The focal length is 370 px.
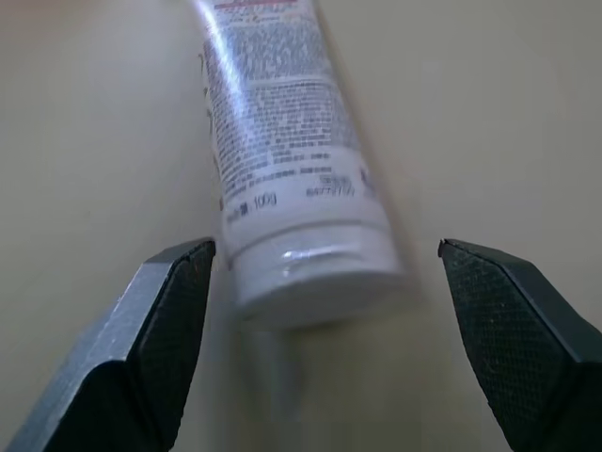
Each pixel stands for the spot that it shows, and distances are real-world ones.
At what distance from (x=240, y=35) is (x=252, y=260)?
83 millimetres

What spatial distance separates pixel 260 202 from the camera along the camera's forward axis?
0.317 ft

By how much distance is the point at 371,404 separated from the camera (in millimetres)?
94

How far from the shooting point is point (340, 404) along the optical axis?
9.6cm

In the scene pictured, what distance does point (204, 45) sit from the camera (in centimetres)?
13.5

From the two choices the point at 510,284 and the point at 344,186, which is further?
the point at 344,186

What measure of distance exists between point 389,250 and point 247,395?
0.174 ft

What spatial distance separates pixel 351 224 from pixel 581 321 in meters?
0.049

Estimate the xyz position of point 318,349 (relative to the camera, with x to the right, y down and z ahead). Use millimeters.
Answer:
(6, 35, 104)

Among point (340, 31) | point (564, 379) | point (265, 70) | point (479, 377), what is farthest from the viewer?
point (340, 31)

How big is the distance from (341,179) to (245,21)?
75 millimetres

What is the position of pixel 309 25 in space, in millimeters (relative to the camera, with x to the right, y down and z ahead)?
(5, -74, 137)

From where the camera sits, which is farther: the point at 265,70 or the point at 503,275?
the point at 265,70

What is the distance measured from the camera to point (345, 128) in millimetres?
114

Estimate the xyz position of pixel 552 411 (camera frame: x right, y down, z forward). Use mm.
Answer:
(42, 31, 60)

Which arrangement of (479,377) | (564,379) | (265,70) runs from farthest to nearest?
(265,70)
(479,377)
(564,379)

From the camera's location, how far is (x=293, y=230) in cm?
9.1

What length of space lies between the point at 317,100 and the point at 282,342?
73 millimetres

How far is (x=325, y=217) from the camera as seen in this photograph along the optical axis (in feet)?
0.303

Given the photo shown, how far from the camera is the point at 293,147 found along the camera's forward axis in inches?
4.05

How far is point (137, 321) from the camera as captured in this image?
62 mm

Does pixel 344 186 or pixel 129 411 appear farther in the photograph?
pixel 344 186
